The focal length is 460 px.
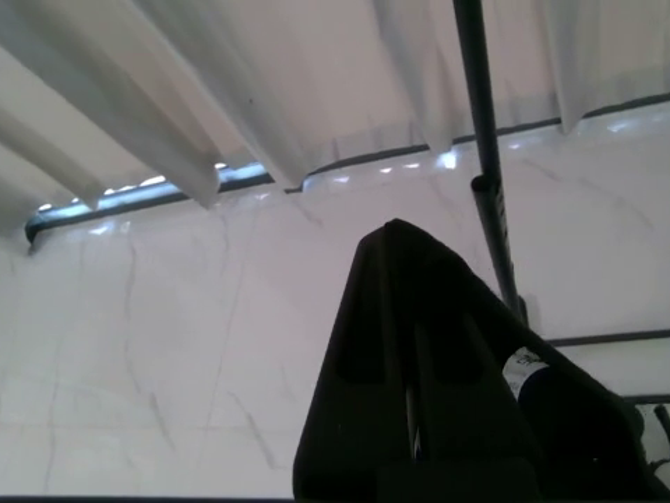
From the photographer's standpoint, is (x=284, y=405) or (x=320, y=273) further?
(x=320, y=273)

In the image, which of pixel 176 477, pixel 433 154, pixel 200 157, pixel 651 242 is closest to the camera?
pixel 651 242

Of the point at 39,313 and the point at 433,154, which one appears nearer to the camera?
the point at 433,154

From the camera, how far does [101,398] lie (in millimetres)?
1514

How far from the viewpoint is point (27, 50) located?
1.228 meters

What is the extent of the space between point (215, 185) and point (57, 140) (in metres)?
0.569

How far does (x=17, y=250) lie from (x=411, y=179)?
6.042ft

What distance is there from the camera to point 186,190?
166.0 centimetres

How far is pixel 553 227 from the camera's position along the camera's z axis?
122.1cm

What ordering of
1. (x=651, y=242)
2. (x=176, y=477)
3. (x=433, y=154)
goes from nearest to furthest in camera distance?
(x=651, y=242)
(x=176, y=477)
(x=433, y=154)

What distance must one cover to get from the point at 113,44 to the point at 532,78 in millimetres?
1191

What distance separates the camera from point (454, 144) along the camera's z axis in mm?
1477

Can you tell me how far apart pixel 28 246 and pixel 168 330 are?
104.4cm

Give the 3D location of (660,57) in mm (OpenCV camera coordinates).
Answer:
(891, -529, 1193)

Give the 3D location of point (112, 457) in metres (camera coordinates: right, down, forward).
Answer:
(-0.668, 0.621, 1.382)

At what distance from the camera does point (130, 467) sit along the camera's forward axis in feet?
4.395

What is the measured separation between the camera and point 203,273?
162.8 centimetres

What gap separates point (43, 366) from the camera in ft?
5.559

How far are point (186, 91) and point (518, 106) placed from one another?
40.01 inches

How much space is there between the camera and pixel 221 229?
1.706 m

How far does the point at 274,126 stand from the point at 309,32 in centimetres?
34.0

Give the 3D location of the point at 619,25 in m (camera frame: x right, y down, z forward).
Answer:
(0.739, -0.587, 1.141)

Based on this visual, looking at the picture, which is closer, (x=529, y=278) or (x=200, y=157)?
(x=529, y=278)
